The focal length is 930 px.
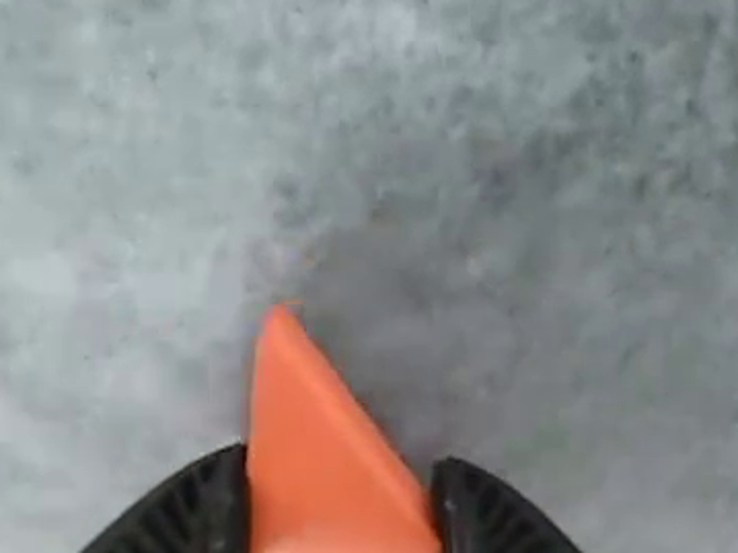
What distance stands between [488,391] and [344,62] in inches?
1.81

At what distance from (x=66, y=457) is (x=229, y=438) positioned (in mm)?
23

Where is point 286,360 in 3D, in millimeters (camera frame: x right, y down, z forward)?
(-10, 10, 113)

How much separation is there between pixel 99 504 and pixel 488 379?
2.25 inches

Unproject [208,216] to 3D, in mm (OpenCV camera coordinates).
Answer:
(-21, -8, 120)

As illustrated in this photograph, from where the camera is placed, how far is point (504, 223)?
118mm

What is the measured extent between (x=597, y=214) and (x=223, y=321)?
5.0cm

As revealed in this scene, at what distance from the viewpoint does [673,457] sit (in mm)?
124

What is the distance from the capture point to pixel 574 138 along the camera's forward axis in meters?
0.116

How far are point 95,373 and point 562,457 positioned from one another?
64 millimetres

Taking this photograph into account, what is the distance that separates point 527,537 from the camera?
0.105 meters

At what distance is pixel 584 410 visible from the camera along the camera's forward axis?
0.123m

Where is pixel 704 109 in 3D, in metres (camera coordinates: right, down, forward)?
(0.040, -0.020, 0.114)

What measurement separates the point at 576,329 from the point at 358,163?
3.5cm

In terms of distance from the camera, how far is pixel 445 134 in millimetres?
116

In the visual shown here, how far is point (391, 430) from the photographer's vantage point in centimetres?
12.6

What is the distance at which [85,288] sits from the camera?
123mm

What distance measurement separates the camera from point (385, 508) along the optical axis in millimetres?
112
